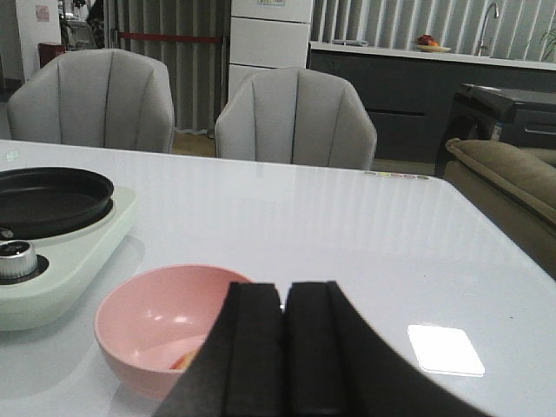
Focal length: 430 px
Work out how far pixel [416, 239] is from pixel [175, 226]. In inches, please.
13.8 in.
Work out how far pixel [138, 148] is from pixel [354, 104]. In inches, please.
26.1 in.
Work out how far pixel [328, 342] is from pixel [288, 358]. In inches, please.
0.4 in.
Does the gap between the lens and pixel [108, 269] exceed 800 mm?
No.
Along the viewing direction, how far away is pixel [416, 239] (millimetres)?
629 mm.
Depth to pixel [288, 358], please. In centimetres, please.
8.5 cm.
